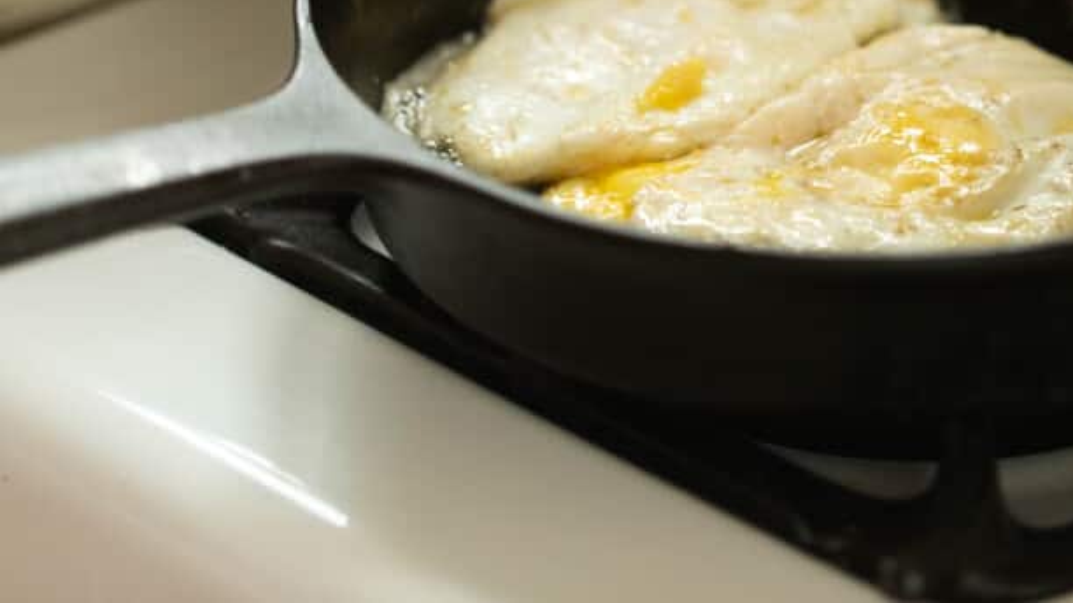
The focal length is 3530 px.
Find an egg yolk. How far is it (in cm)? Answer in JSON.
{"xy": [924, 149], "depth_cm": 74.7}
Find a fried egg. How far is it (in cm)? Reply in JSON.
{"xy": [940, 155], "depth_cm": 74.5}
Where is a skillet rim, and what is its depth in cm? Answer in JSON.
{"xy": [861, 256], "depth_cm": 65.8}
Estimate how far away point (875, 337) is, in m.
0.673
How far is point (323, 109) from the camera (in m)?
0.687
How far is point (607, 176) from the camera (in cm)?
75.9
